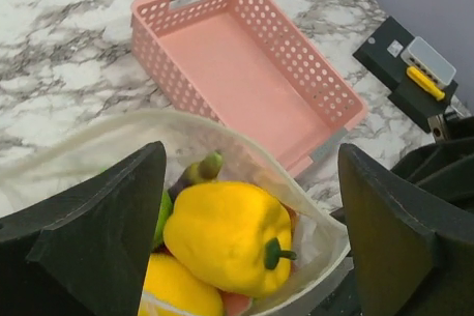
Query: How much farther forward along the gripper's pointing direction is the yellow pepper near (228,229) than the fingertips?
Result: 15 mm.
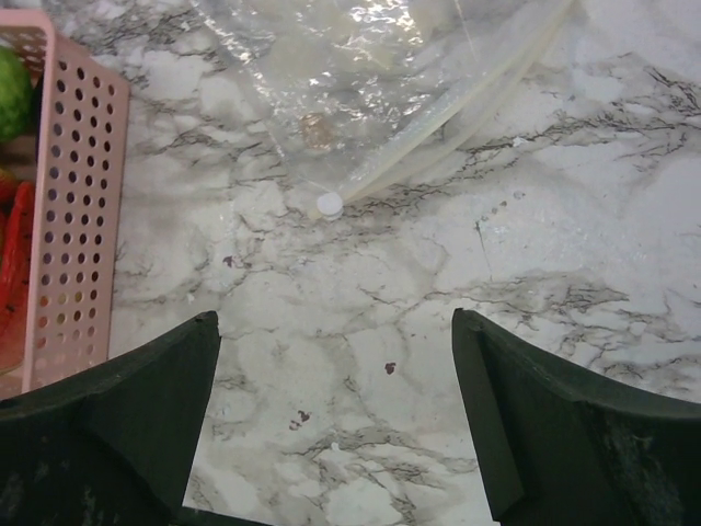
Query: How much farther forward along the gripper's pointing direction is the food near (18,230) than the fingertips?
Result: 146 mm.
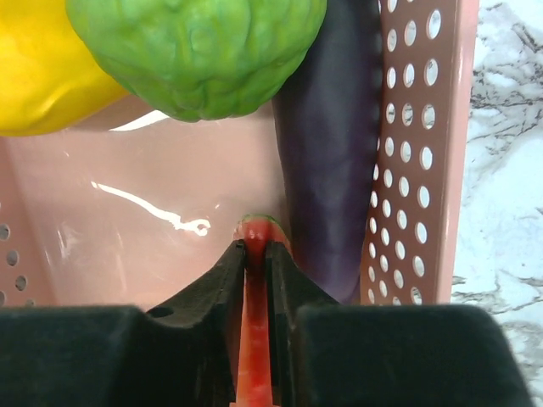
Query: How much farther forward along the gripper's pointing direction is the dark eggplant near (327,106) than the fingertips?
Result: 38 mm.
